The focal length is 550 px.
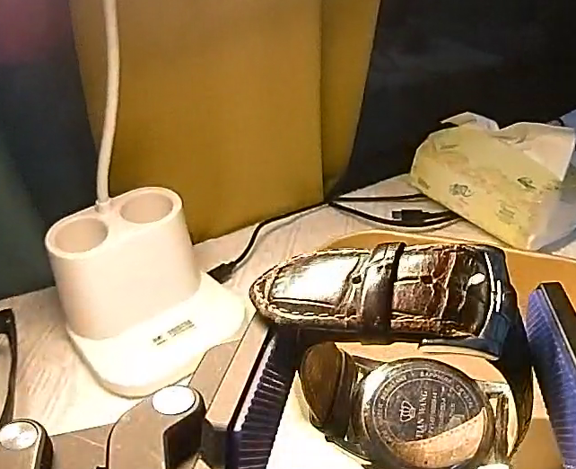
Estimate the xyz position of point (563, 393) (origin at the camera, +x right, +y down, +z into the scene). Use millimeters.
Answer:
(45, 29, 84)

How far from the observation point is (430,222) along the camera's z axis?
0.41 metres

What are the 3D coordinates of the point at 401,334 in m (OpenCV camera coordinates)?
(0.019, 0.018, 0.095)

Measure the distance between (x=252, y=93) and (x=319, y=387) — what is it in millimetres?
288

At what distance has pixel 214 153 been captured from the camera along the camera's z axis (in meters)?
0.39

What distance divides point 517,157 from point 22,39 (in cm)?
34.7

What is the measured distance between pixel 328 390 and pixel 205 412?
0.04 meters

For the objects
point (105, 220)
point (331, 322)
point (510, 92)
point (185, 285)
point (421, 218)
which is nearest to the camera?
point (331, 322)

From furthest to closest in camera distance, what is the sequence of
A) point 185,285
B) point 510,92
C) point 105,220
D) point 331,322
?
point 510,92
point 185,285
point 105,220
point 331,322

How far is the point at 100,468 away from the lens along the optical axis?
0.08 meters

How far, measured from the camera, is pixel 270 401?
0.311ft

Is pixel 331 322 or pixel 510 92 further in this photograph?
pixel 510 92

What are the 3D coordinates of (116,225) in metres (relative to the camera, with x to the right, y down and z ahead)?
(-0.101, -0.002, 0.315)

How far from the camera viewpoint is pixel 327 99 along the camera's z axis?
0.42 m

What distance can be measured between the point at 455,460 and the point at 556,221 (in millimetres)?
285

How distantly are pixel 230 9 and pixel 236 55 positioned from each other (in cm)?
3.2

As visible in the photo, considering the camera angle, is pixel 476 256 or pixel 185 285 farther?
pixel 185 285

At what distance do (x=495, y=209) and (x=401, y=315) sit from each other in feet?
0.95

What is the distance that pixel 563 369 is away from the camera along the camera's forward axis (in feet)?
0.28

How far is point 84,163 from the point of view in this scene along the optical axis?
375 millimetres

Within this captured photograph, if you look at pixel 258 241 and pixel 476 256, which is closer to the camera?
pixel 476 256

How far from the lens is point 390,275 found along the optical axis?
0.332ft

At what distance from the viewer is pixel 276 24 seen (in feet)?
1.13
